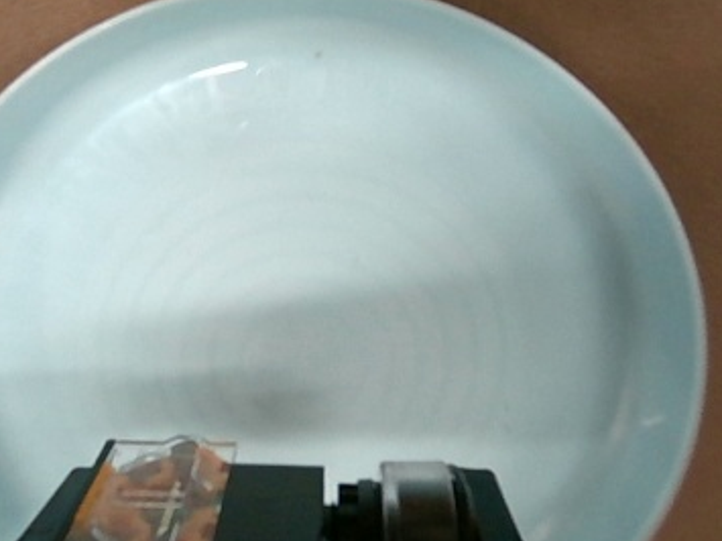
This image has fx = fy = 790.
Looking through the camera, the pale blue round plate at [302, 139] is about 18 cm away.
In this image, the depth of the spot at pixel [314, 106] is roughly 17 cm.
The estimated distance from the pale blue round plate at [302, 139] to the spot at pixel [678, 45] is 9 cm.
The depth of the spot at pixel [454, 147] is 18 cm.
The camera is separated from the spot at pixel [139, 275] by 19 cm.
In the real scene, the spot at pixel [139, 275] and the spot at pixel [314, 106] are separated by 6 cm, point to point.
